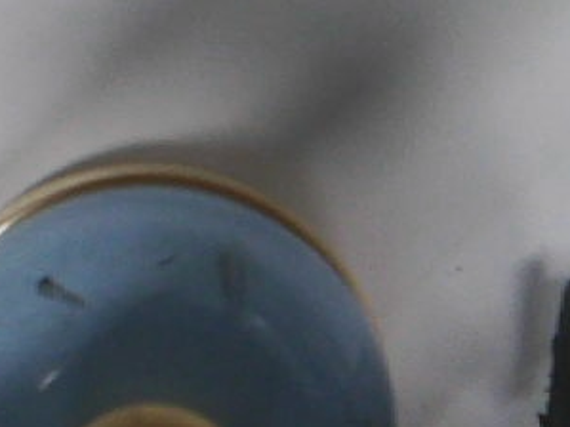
1. Looking at this photo, what's the depth of the spot at pixel (201,151)? Measure in cm. No need to be exact.
13 cm.
2. depth from camera for the spot at pixel (559,265)
Measure in cm. No need to be exact.
Maybe 13 cm.
3. Need the farther of the spot at pixel (256,77) and the spot at pixel (140,256) from the camera.
I think the spot at pixel (256,77).
4. Quick one: depth of the spot at pixel (315,157)? Measure in cm. No need to be exact.
That's 13 cm.
